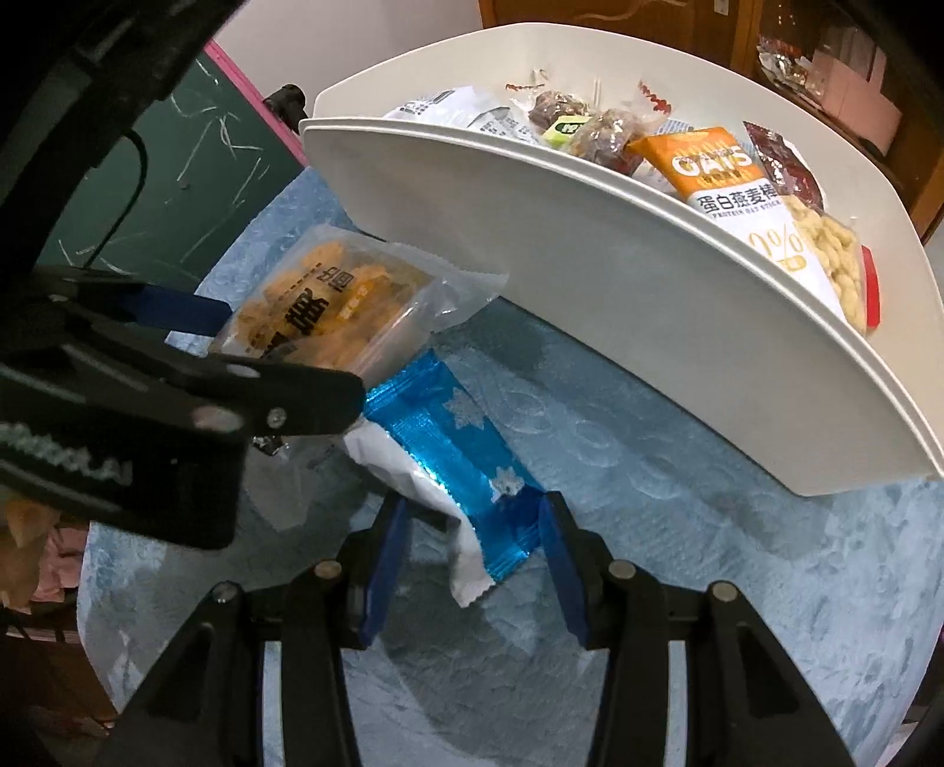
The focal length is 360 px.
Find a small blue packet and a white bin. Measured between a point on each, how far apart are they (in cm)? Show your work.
Small blue packet: pixel (424, 408), depth ~ 11.5 cm
White bin: pixel (605, 256), depth ~ 9.0 cm
Gap across the image ~ 6.8 cm
Depth gap = 11.5 - 9.0 = 2.5 cm
Distance = sqrt(gap across the image**2 + depth gap**2) = sqrt(6.8**2 + 2.5**2) = 7.2 cm
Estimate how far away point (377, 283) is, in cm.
12.7
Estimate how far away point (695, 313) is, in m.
0.08
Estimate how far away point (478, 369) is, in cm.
14.7
